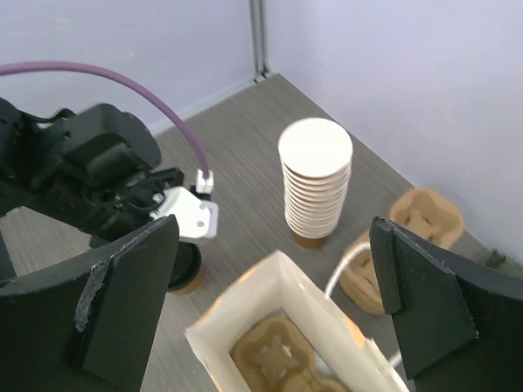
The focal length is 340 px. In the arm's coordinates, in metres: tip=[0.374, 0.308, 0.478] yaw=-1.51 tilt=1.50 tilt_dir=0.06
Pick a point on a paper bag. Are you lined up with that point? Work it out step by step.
Paper bag: at (275, 285)
Going straight down, the gripper lands at: (276, 370)
Gap right in the image ≈ -0.003 m
Gap up in the image ≈ 0.073 m
Image right, in the arm's axes = (cos(yaw), sin(yaw)) = (cos(-1.51), sin(-1.51)) = (0.061, -0.998)
Image up, in the arm's axes = (-sin(yaw), cos(yaw)) = (0.998, 0.061)
Move = gap right · image right + gap up · image up = -0.003 · (0.061, -0.998) + 0.073 · (0.998, 0.061) = (0.073, 0.007) m
Target = tip + move = (0.374, 0.308) + (0.073, 0.007) = (0.447, 0.315) m
Length of the move = √(0.073² + 0.007²) = 0.073 m
Lined up (within 0.02 m)? 0.073 ≥ 0.02, so no
